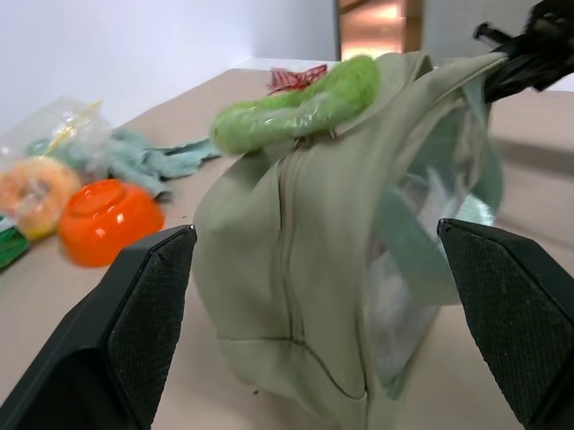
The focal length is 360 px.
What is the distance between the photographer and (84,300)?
0.225 feet

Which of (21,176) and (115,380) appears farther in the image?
(21,176)

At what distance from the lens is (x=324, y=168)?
0.15 m

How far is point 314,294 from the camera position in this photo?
15.3 cm

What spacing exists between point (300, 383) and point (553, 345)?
13.8 centimetres

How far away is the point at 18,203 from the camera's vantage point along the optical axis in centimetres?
37.2

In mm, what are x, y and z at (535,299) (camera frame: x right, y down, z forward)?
(46, 15, 64)

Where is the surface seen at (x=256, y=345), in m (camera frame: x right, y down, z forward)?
(-0.017, 0.068, 0.185)

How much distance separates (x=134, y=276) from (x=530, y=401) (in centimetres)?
8.0

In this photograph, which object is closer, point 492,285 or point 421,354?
point 492,285

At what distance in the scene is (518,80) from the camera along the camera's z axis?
0.26 meters

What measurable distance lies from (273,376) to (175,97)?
68.1 cm

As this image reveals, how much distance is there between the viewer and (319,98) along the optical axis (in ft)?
0.51

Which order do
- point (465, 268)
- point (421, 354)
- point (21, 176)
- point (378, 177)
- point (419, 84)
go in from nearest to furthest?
point (465, 268), point (378, 177), point (419, 84), point (421, 354), point (21, 176)

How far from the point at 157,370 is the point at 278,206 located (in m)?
0.09

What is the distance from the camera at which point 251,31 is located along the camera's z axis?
0.86 metres

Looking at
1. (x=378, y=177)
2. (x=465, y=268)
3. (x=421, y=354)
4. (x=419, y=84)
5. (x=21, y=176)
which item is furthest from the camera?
(x=21, y=176)

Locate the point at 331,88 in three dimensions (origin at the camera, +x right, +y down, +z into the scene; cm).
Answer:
(1.9, -5.6, 15.5)

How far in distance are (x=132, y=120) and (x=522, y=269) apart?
0.71 m

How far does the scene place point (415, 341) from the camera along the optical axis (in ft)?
0.74

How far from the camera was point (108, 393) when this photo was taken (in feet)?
0.20

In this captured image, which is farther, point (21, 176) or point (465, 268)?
point (21, 176)

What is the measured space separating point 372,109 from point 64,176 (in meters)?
0.36
